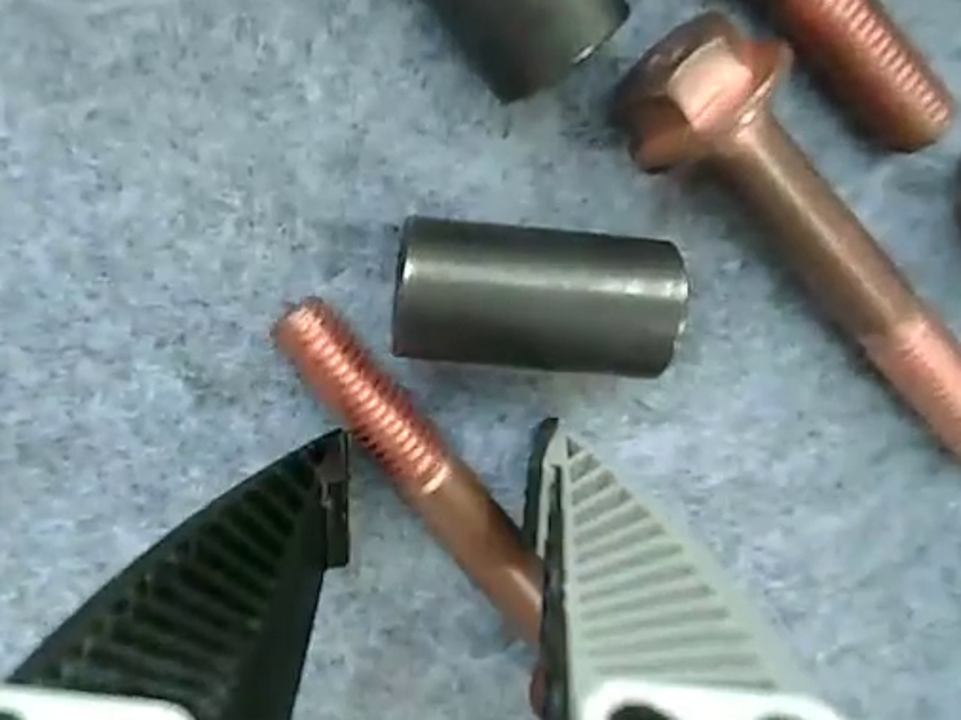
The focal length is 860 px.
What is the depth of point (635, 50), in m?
0.104
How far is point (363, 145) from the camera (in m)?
0.107
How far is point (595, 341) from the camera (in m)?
0.099
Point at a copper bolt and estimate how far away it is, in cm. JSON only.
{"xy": [395, 441], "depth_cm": 10.4}
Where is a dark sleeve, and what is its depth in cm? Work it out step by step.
Location: (538, 299)
Edges: (395, 285), (687, 313)
Apparent size = sqrt((687 - 395)^2 + (313 - 285)^2) = 293 px
Physical size ≈ 3.3 cm
Distance = focal length * physical size / apparent size = 860 * 3.3 / 293 = 9.7 cm
